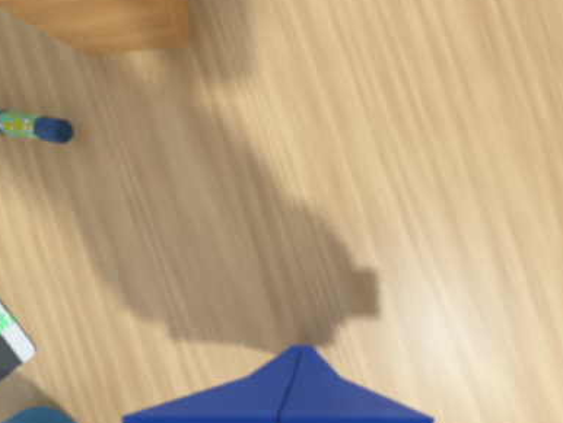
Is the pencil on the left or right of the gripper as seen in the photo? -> left
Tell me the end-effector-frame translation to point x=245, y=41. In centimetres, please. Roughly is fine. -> left: 2; up: 12; forward: 1
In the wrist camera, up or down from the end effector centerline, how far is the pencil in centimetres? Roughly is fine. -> up: 9
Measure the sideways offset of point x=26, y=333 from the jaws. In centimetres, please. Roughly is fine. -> left: 11
